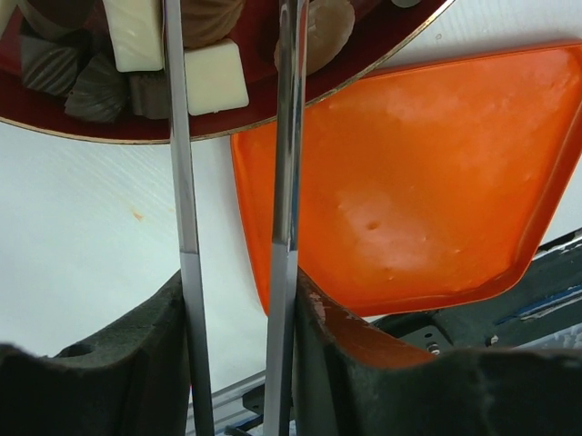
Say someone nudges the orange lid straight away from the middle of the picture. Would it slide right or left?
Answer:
right
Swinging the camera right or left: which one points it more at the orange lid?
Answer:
right
